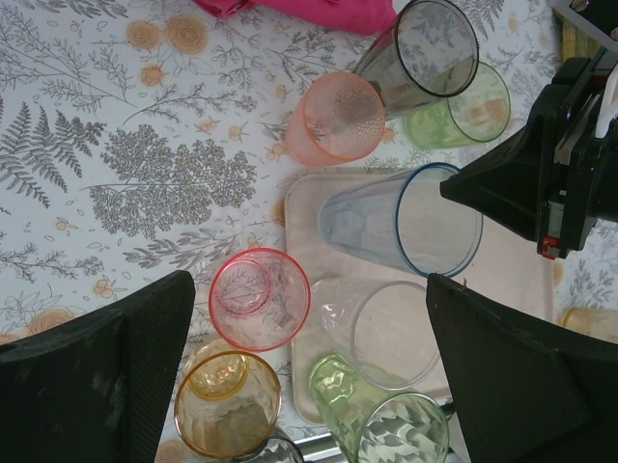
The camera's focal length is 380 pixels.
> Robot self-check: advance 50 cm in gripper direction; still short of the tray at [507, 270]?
no
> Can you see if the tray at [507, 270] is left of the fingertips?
no
